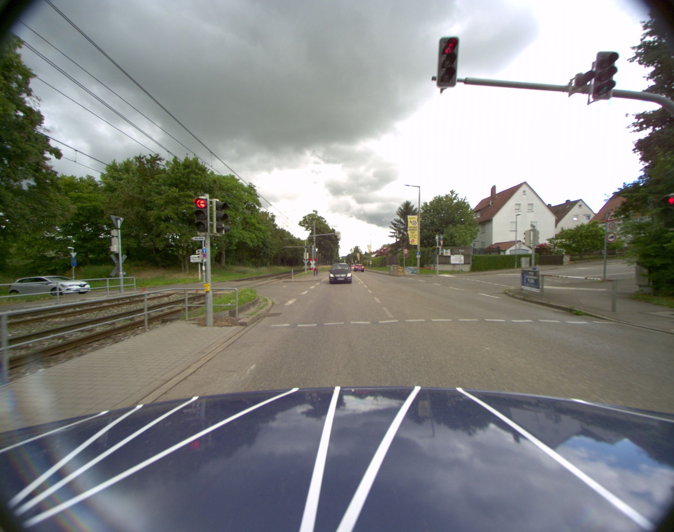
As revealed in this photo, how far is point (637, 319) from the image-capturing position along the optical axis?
21.3ft

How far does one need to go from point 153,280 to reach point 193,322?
949 inches

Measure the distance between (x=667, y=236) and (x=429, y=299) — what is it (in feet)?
23.2

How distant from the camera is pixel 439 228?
35.3 m

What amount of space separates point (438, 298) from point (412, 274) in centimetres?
1895

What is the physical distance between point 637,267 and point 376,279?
1524 cm

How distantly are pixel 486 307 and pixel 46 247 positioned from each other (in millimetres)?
39237

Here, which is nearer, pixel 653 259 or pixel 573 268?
pixel 653 259

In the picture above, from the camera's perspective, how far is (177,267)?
105 feet

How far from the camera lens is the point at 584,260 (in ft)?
87.8

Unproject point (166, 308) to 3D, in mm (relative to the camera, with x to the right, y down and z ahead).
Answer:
(-7150, 1644, 9867)

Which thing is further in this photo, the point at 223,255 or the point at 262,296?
the point at 223,255

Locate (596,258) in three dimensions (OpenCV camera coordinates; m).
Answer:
(29.54, -1.17, 27.06)

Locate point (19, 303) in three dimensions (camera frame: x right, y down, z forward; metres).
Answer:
(-13.56, 1.46, 10.06)

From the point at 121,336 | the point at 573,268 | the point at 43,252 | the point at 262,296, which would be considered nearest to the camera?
the point at 121,336

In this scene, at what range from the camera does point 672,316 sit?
21.5 ft

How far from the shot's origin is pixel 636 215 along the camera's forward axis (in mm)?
9556

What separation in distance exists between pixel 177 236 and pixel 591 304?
3621 centimetres

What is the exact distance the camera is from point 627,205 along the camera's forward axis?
29.7 ft

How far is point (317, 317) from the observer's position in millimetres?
7734

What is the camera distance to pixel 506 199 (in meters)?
36.7

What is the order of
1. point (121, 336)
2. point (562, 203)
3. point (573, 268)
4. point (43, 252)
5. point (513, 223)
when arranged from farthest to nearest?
point (562, 203) > point (513, 223) > point (43, 252) > point (573, 268) > point (121, 336)

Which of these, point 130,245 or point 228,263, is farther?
point 228,263
